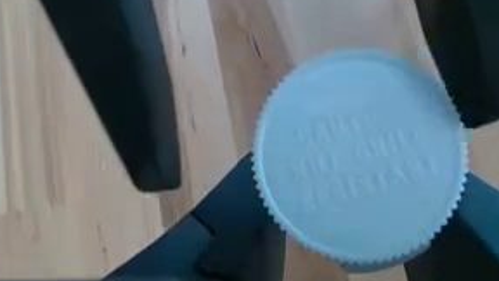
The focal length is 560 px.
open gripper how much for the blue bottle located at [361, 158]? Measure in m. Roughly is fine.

About 0.03 m

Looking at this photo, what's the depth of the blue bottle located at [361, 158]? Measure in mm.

About 70 mm

